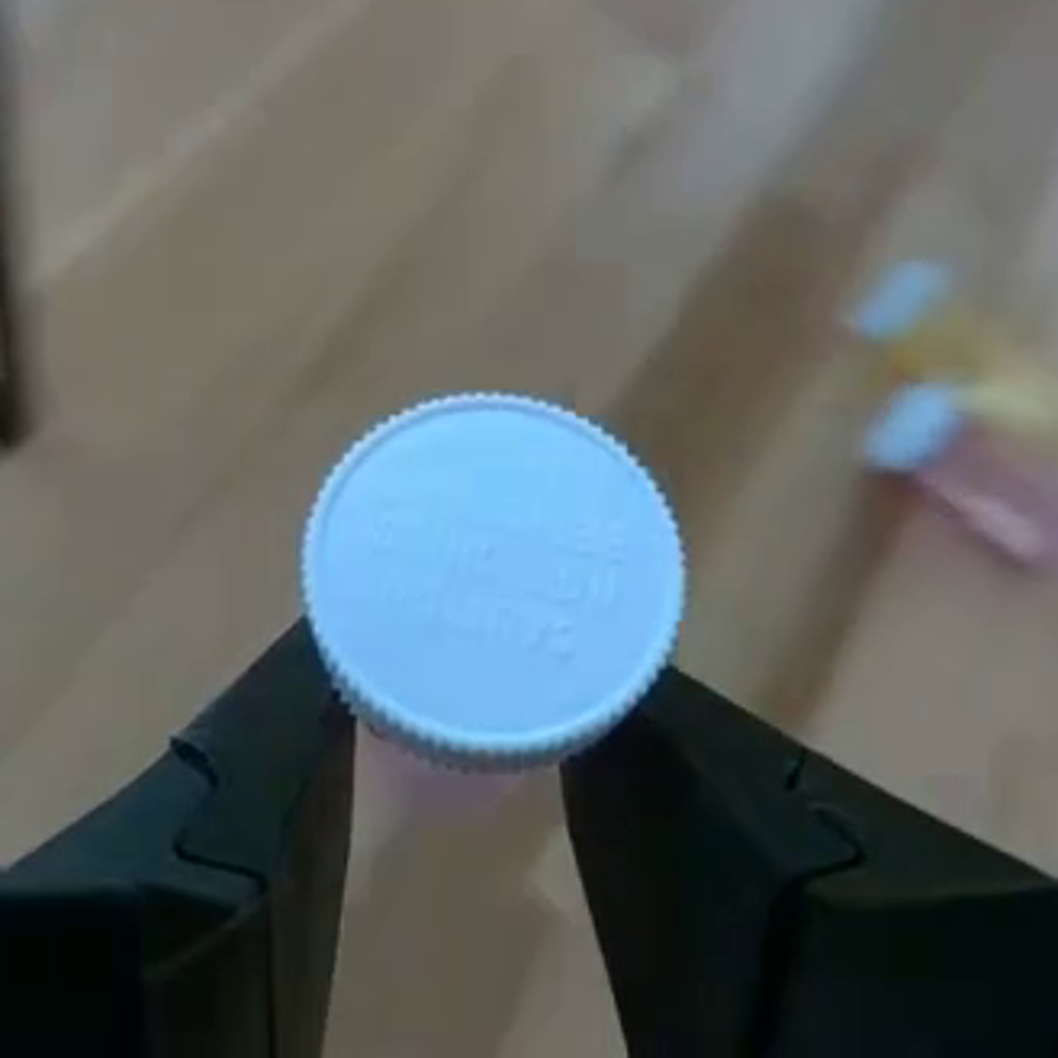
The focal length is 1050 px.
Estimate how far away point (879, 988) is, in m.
0.052
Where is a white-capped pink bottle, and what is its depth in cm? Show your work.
Position in the image: (496, 583)
Edge pixels: (300, 580), (683, 580)
Size in pixels = 683 - 300 = 383 px
Physical size ≈ 2.7 cm
Distance from the camera = focal length * physical size / size in pixels = 1050 * 2.7 / 383 = 7.4 cm
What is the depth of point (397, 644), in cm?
7.1
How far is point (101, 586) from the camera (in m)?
0.239
